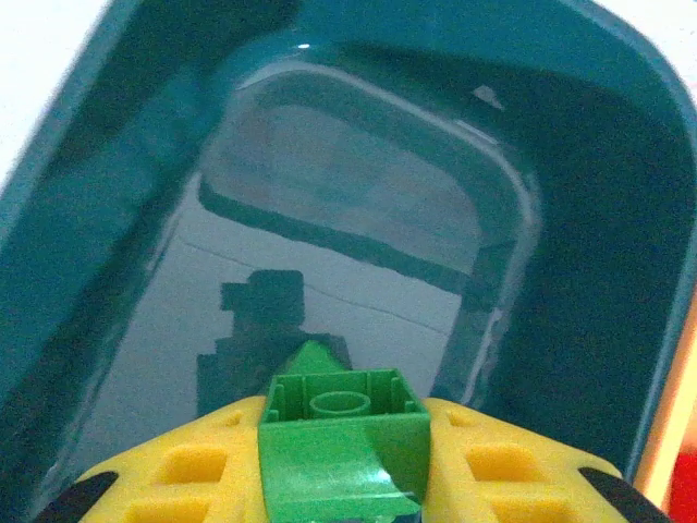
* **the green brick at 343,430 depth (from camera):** 0.07 m
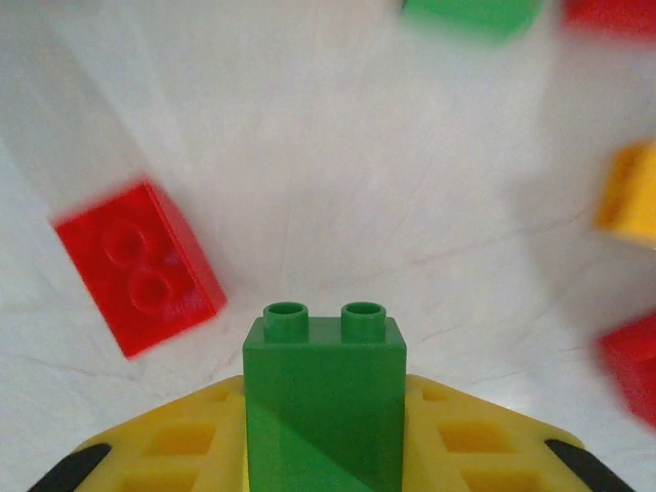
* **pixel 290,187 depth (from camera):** 0.14 m
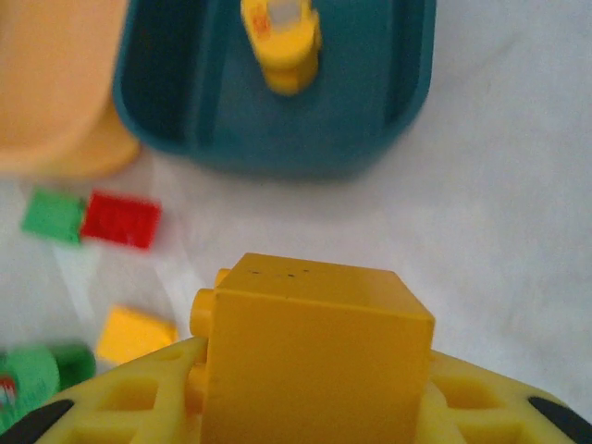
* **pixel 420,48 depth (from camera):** 0.17 m
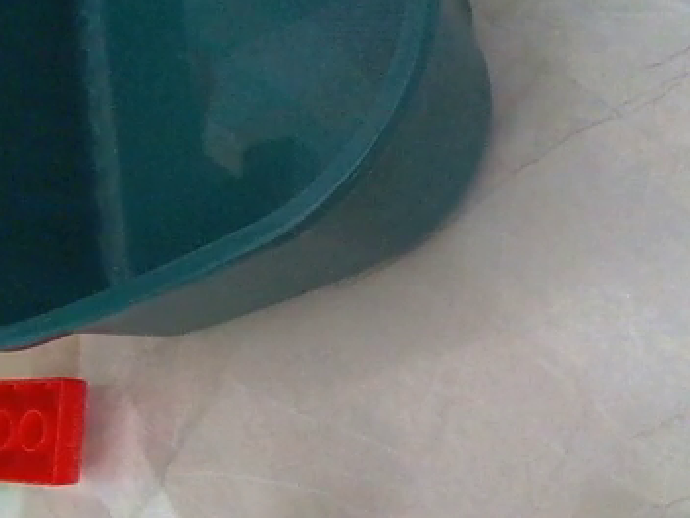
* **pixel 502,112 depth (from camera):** 0.20 m
